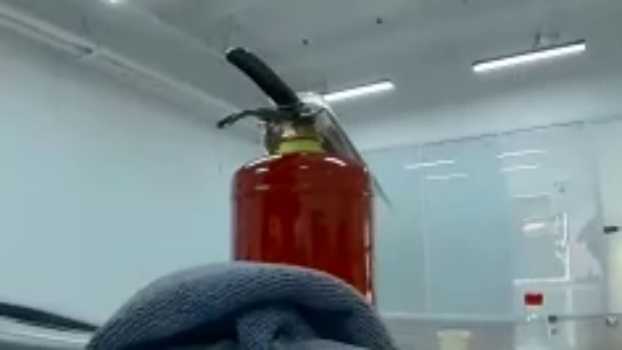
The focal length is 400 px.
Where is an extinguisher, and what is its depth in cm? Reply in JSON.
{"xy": [304, 225], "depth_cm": 30.2}
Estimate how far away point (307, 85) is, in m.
5.98
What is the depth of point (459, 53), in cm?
519.4
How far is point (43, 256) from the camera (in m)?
3.31
